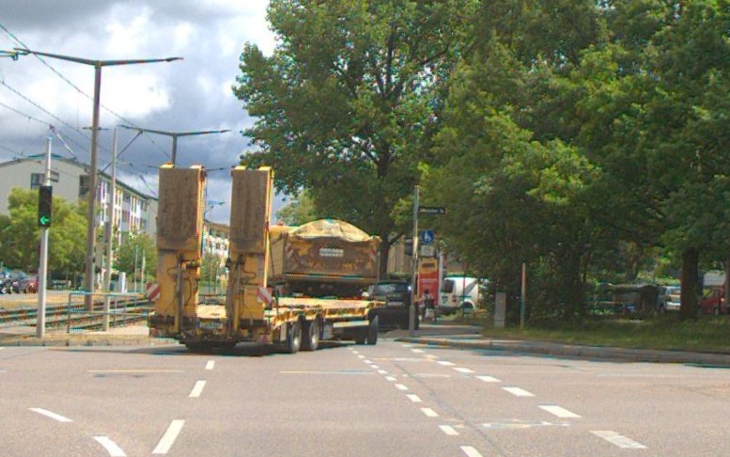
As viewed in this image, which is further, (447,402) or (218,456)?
(447,402)

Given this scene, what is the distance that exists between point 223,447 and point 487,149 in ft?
118

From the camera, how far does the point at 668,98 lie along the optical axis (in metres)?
40.6

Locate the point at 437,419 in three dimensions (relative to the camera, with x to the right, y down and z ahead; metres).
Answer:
(0.76, 1.91, 15.84)

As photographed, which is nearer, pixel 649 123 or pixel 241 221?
pixel 241 221

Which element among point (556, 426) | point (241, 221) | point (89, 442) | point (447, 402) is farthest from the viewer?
point (241, 221)

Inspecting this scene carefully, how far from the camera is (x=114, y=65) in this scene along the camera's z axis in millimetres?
60870

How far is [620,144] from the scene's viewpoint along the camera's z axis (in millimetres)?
43709

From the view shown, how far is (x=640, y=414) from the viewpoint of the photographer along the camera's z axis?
16.8m

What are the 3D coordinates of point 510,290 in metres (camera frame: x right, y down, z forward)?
(4.60, 1.86, 47.81)

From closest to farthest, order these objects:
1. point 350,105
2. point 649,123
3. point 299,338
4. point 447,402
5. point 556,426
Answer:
point 556,426
point 447,402
point 299,338
point 649,123
point 350,105

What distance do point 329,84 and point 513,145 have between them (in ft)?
125

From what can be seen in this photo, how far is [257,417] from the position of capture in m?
15.7

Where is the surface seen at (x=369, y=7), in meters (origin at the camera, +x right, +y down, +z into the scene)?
(0.26, -11.01, 79.29)

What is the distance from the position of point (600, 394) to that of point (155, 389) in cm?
572

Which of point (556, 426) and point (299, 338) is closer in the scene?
point (556, 426)

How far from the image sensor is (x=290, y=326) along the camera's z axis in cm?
3103

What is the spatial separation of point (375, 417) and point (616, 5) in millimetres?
32464

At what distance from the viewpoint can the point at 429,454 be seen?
1257 cm

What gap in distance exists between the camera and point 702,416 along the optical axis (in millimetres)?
16580

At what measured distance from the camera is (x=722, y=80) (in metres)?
35.0

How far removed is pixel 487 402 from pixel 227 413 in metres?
3.47

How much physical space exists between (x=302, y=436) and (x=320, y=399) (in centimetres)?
446
